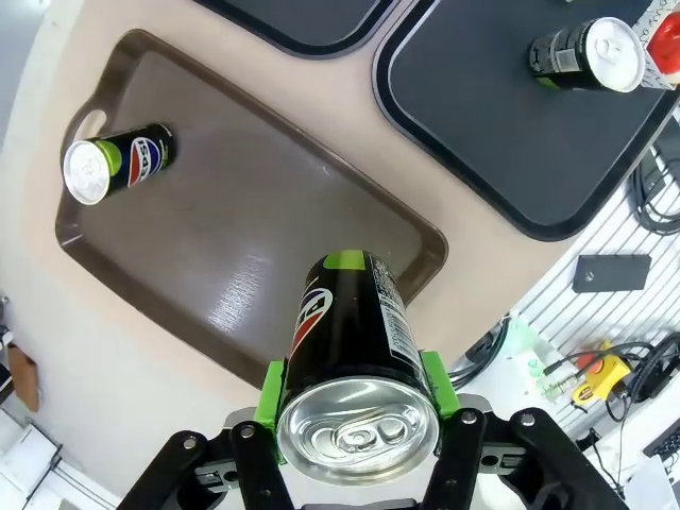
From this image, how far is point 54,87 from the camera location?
0.331m

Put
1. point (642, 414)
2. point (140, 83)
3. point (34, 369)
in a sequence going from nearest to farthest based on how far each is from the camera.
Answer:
1. point (140, 83)
2. point (642, 414)
3. point (34, 369)

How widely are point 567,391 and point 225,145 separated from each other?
682 millimetres

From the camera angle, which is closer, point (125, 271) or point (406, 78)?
point (406, 78)

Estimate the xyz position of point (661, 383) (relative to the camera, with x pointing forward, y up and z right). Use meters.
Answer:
(0.550, -0.248, 0.649)

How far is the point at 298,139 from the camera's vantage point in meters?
0.341

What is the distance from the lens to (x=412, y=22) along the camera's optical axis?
285 millimetres

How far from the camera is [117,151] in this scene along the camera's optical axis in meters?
0.258

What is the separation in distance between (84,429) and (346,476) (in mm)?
2907

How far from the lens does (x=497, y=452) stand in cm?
9.2

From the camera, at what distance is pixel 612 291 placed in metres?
0.516

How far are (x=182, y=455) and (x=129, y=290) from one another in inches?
15.53

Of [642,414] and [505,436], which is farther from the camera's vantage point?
[642,414]

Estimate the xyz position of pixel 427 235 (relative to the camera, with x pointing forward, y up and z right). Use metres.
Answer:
(0.365, 0.024, 0.085)

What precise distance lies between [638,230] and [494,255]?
1.112ft

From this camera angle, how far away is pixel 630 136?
29.9 centimetres

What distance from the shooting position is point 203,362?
1.577ft
